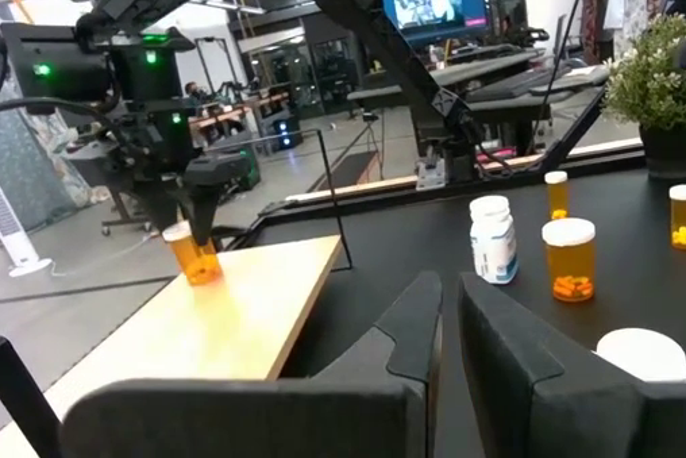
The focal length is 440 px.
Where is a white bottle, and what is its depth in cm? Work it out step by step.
Pixel: (493, 235)
Edge pixels: (472, 242), (514, 237)
Apparent size = sqrt((514 - 472)**2 + (242 - 237)**2) = 42 px
True size ~ 4.3 cm
Depth = focal length * true size / apparent size = 440 * 4.3 / 42 = 45.0 cm
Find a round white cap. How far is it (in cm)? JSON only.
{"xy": [640, 350], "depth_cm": 21.3}
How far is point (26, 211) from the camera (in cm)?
411.6
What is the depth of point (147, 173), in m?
0.428
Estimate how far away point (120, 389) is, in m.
0.036
